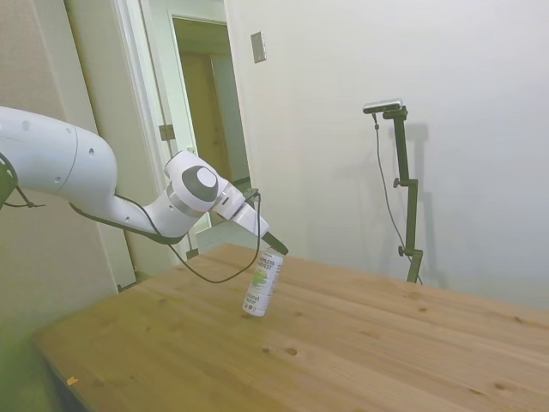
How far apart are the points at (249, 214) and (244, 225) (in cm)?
2.6
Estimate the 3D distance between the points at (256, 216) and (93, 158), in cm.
34.4
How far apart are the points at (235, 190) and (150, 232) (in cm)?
20.3
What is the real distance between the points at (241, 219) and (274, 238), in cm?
12.7
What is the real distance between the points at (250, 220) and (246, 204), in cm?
3.5
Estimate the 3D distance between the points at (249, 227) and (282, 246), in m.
0.139
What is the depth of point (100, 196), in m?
0.541
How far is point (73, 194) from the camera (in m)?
0.510
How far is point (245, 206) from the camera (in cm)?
74.3
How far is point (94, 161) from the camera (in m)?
0.502
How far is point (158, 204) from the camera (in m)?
0.704
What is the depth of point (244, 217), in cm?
73.6
